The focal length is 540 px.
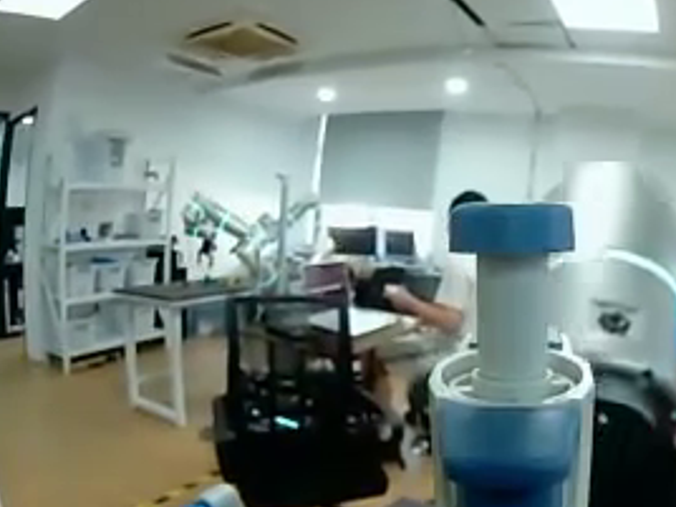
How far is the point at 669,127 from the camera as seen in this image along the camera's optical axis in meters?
4.414

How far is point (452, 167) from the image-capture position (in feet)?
18.823

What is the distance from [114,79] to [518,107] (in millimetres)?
3998

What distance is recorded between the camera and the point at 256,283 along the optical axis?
3.042 metres

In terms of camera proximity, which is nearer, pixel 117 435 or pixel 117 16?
pixel 117 435

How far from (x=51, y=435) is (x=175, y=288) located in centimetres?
121.1

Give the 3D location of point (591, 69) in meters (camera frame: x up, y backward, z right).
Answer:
(1.483, -3.603, 1.810)

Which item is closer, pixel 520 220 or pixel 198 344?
pixel 520 220

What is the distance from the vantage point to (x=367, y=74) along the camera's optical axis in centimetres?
459.8

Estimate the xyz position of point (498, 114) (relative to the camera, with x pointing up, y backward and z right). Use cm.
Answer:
(152.0, -543.1, 162.2)

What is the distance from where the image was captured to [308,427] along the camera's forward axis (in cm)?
169.1

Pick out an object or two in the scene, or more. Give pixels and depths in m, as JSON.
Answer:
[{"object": "white-and-blue plastic pipette", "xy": [505, 452], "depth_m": 0.072}]

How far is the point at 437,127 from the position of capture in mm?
5840

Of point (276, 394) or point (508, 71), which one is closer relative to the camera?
point (276, 394)

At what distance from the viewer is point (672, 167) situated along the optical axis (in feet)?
14.439

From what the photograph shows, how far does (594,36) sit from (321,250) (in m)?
2.374

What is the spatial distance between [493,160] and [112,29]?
3.959 metres

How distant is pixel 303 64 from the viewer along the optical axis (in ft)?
15.425
